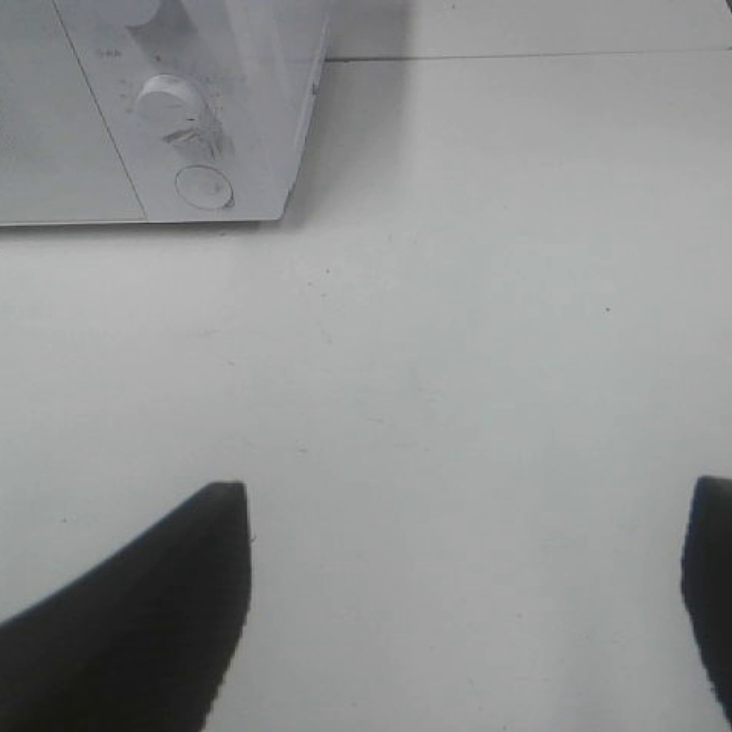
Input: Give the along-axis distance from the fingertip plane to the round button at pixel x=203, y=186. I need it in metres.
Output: 0.409
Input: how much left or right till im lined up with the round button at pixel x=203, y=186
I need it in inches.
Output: 6.5 left
